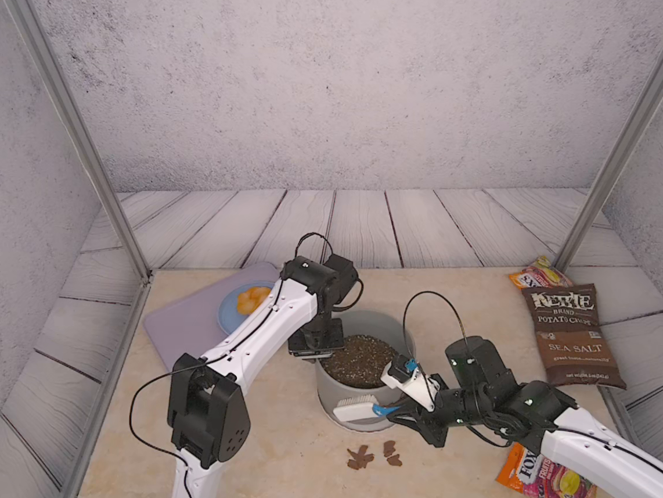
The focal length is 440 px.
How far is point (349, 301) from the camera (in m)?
0.770
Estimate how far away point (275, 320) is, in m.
0.587
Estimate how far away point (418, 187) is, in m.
1.075
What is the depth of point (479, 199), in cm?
109.8
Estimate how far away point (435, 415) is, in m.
0.668
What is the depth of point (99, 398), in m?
1.036
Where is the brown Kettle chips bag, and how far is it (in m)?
(572, 348), 1.034 m
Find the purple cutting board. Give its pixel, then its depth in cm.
(180, 327), 112.4 cm
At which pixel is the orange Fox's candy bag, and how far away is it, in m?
(542, 275), 1.177 m
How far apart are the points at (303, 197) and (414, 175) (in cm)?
27.5
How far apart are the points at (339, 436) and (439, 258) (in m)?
0.600
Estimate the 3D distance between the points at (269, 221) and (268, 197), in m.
0.075
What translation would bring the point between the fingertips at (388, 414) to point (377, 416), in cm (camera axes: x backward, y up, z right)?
-1.7, -0.8, -1.8
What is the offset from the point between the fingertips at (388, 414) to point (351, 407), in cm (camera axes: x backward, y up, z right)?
-5.9, -0.2, -6.1
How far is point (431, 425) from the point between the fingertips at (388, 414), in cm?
10.6
